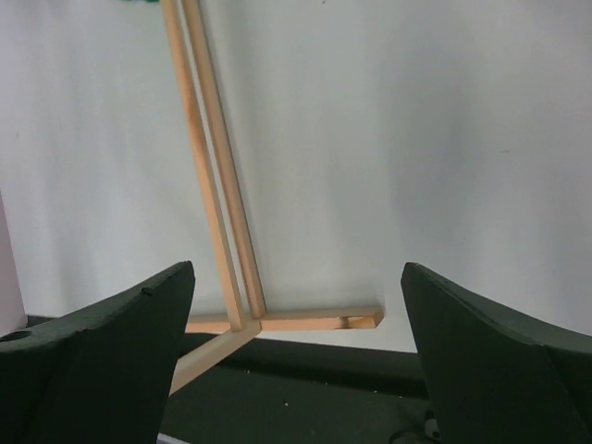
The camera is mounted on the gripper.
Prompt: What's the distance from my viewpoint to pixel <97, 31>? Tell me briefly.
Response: Maybe 47.7cm.

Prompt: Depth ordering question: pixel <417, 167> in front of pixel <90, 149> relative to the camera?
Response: yes

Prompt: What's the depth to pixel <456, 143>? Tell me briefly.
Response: The camera is 27.8cm from pixel <456, 143>.

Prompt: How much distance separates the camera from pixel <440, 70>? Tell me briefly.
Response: Somewhere near 27.6cm.

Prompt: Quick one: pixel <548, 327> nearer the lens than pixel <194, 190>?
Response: yes

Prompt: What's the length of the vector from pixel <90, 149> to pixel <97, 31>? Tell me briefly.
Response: Estimated: 15.8cm.

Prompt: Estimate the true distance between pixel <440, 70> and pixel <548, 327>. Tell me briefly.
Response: Close to 24.8cm.

